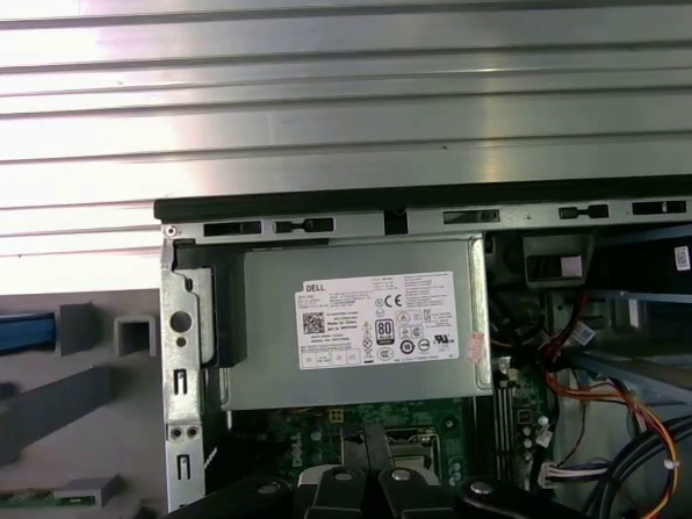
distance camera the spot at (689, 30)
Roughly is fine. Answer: approximately 40 centimetres
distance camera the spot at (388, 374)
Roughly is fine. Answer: approximately 22 centimetres
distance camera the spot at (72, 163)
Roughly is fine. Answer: approximately 38 centimetres
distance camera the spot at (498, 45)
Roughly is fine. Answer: approximately 40 centimetres
